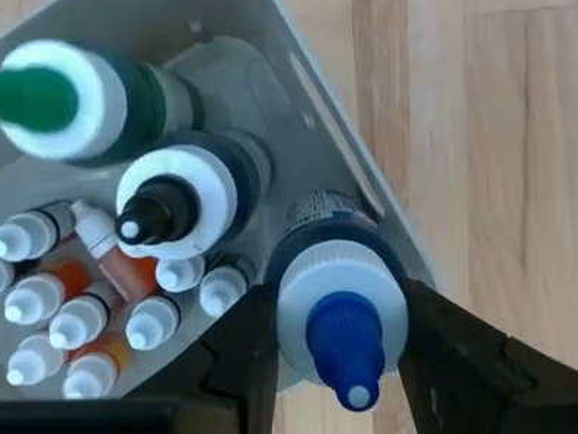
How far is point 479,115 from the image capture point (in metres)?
0.203

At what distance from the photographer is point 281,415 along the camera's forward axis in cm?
22.3

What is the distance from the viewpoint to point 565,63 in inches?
7.84

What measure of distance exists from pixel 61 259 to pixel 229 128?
8.8 centimetres

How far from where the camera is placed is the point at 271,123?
0.644 feet

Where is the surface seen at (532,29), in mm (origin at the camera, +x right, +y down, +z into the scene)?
(103, -79, 198)

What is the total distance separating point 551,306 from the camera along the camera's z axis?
0.214 meters

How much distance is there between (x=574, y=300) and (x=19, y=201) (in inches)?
9.79

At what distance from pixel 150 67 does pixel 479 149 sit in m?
0.140

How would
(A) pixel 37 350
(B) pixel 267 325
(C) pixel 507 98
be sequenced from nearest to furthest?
(B) pixel 267 325, (A) pixel 37 350, (C) pixel 507 98

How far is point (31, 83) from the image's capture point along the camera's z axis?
106 mm

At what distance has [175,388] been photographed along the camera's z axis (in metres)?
0.060

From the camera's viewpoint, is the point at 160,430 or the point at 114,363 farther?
the point at 114,363

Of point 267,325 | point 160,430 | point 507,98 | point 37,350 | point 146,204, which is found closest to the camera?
point 160,430

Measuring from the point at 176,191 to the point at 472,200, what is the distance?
140mm

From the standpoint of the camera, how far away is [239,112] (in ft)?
0.656

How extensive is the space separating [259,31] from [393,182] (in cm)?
8.5

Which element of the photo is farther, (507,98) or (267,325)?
(507,98)

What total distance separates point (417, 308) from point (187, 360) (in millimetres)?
44

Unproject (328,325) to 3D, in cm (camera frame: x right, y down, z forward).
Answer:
(0.7, 1.9, 8.3)

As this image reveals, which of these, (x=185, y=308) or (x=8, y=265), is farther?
(x=185, y=308)

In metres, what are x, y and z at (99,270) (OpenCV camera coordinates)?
(-0.079, 0.022, 0.197)

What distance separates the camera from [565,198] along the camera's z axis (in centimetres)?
20.7
